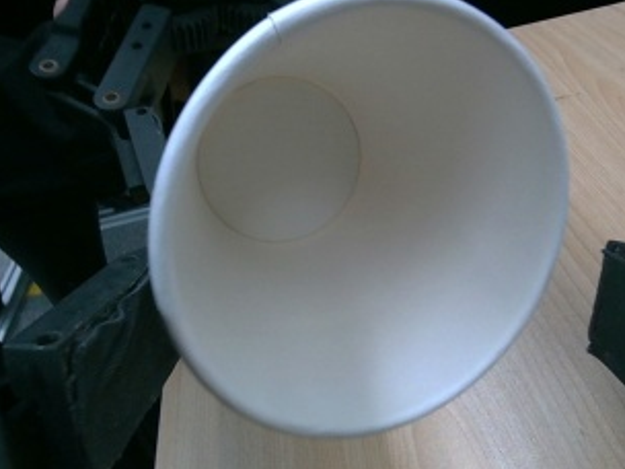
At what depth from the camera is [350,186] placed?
0.131 meters

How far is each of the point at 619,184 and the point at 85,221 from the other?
419 millimetres

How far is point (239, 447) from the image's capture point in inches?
8.28

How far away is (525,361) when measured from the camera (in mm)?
208

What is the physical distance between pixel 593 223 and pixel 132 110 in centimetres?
25.7

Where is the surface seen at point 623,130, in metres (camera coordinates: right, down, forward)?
(0.230, -0.077, 0.310)

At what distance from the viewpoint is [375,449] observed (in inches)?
7.73

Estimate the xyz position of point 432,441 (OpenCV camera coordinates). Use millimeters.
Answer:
(53, 91, 193)

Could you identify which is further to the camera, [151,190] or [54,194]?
[54,194]

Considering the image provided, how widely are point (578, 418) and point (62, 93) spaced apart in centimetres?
23.3

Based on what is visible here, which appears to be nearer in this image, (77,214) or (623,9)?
(77,214)

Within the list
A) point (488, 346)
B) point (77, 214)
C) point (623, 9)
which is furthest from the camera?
point (623, 9)

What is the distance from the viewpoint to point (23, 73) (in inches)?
10.57

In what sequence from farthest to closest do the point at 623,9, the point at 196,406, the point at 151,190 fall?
the point at 623,9
the point at 196,406
the point at 151,190

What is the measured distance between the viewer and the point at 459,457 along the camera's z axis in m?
0.186

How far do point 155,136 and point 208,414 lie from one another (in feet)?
0.491

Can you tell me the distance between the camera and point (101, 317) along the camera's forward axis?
2.53 inches

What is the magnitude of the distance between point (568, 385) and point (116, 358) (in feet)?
0.663

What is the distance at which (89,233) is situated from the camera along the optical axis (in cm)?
41.7

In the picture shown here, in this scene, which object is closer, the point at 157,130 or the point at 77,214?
the point at 157,130

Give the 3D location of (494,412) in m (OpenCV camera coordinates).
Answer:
(0.082, 0.080, 0.195)

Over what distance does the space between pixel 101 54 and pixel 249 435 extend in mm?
171

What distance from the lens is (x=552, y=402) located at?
19.3cm
